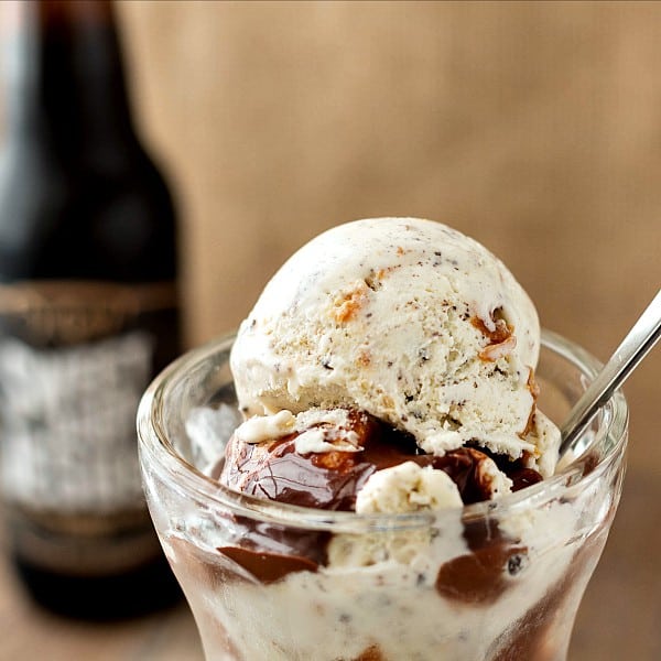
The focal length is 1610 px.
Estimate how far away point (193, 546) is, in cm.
30.2
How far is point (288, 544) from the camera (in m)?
0.284
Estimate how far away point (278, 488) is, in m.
0.297
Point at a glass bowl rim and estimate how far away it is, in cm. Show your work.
Location: (351, 520)
Edge pixels: (140, 457), (622, 454)
Apparent size = √((622 - 140)² + (457 - 454)²) = 482 px
Real size ≈ 8.9 cm
Distance from the camera = focal length · real size / apparent size = 1610 · 8.9 / 482 = 29.7 cm
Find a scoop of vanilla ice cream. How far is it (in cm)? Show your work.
Location: (401, 339)
Edge pixels: (258, 300), (533, 375)
Apparent size = √((533 - 258)² + (375 - 300)²) = 285 px
Real size ≈ 5.6 cm
Distance from the camera = focal length · real size / apparent size = 1610 · 5.6 / 285 = 31.6 cm
